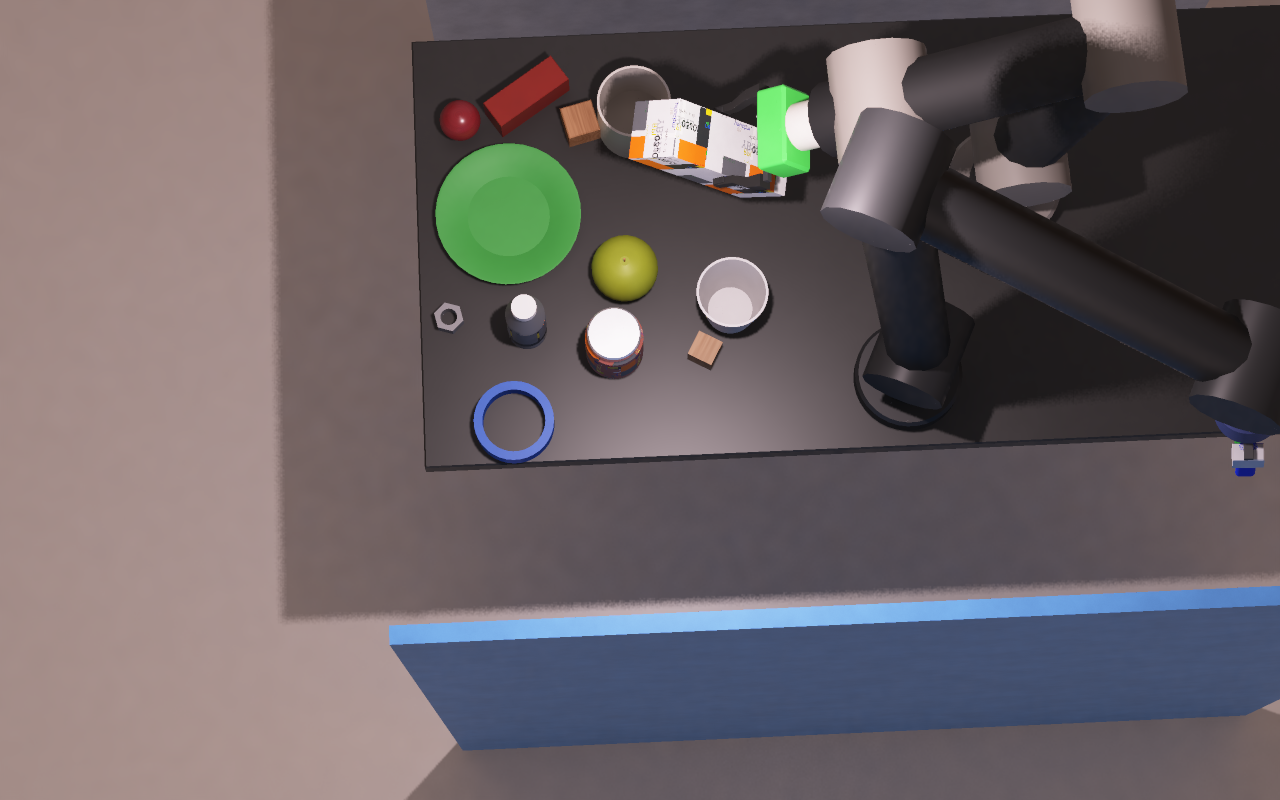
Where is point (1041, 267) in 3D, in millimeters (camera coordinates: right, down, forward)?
(392, -129, 2931)

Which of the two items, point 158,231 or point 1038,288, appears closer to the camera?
point 1038,288

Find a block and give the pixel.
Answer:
(704, 350)

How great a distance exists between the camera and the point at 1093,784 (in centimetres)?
438.2

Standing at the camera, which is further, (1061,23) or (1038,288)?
(1061,23)

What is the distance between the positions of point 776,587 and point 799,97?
1.266 m

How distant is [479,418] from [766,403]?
349mm

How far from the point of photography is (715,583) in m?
4.440

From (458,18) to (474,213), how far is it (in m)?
0.747

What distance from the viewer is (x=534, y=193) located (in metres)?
3.700

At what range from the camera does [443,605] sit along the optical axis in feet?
14.545

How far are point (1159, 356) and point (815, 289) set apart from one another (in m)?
0.742

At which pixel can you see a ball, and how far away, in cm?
(460,120), 367.1 cm

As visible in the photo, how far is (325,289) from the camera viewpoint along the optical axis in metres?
4.528

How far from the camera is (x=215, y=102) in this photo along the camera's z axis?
15.044 feet

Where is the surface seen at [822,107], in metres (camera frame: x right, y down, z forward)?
(0.197, -0.316, 3.249)

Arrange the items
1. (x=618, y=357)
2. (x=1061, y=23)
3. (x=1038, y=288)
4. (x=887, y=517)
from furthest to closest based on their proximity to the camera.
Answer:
(x=887, y=517) > (x=618, y=357) > (x=1061, y=23) > (x=1038, y=288)

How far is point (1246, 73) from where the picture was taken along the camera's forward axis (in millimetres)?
3735

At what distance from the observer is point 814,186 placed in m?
3.706
